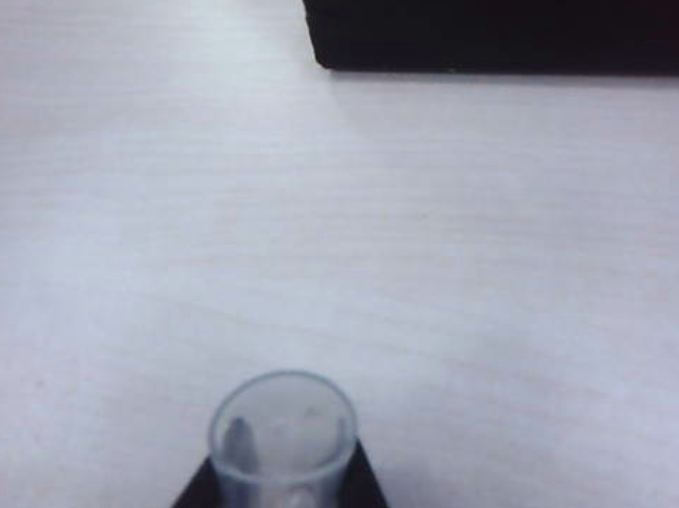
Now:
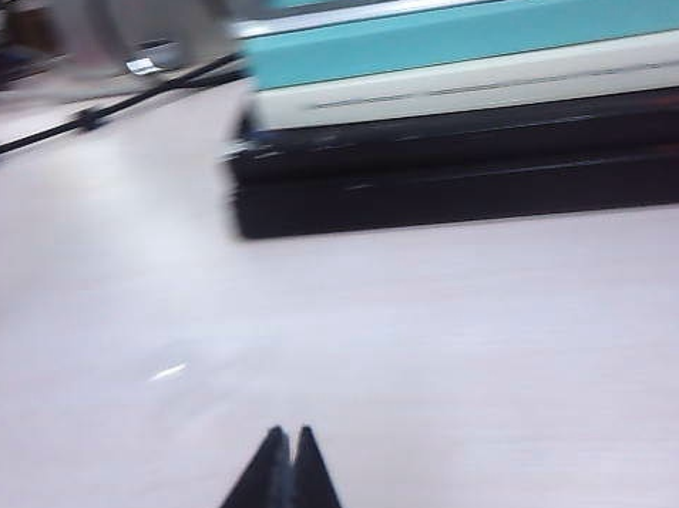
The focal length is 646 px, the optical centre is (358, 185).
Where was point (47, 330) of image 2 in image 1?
out of view
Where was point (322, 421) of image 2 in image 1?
out of view
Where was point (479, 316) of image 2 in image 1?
out of view
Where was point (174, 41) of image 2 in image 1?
out of view
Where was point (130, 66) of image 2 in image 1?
out of view
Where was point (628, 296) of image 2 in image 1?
out of view
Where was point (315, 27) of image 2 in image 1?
out of view
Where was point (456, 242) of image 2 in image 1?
out of view
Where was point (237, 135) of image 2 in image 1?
out of view
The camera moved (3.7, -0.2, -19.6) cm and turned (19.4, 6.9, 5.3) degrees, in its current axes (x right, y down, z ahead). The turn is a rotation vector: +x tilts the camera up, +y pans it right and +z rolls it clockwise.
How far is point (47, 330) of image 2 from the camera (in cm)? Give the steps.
In image 1: out of view, so can't triangulate
Depth by eye ≈ 32.9 cm
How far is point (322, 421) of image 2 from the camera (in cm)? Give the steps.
In image 1: out of view, so can't triangulate
Depth by eye ≈ 25.4 cm
